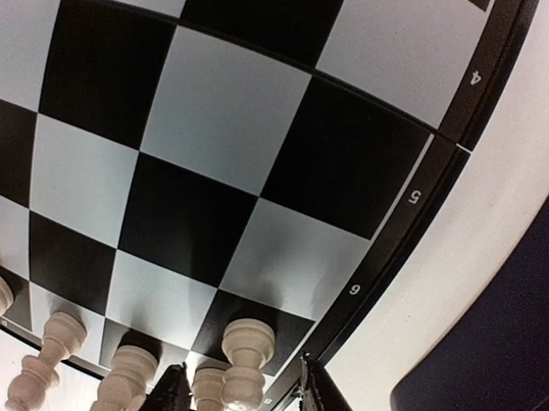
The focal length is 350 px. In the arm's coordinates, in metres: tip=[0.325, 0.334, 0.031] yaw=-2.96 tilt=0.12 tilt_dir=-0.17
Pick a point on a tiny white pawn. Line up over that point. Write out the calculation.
Tiny white pawn: pixel (64, 334)
Where the gripper would land: (242, 379)
Offset right in the image ~ -0.064 m
Offset up in the image ~ 0.000 m
Image right, in the arm's axes = (cos(yaw), sin(yaw)) = (cos(-2.96), sin(-2.96)) = (-0.984, -0.181)
Image up, in the arm's axes = (-sin(yaw), cos(yaw)) = (0.181, -0.984)
Move = offset right * image right + offset up * image up = -0.064 * (-0.984, -0.181) + 0.000 * (0.181, -0.984) = (0.063, 0.012) m
Goal = tip + move = (0.325, 0.334) + (0.063, 0.012) = (0.388, 0.346) m
Distance to move = sqrt(0.063**2 + 0.012**2) = 0.064 m
Lined up before the move (within 0.02 m)? 0.064 >= 0.02, so no
